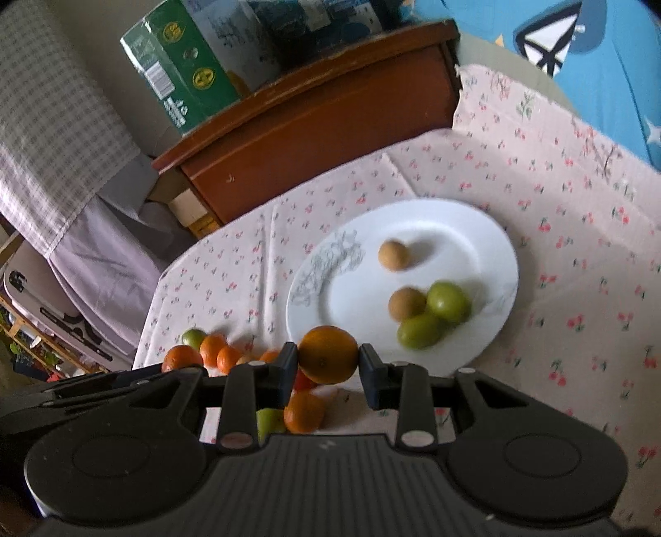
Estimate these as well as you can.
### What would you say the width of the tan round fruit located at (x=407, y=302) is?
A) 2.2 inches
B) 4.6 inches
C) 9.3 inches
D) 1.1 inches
D

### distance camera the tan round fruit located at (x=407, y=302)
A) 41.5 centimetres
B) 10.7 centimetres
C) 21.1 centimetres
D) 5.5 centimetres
C

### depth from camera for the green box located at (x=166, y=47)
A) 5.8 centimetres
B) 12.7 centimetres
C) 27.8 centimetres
C

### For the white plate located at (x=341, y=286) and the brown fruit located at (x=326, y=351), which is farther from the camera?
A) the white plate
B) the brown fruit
A

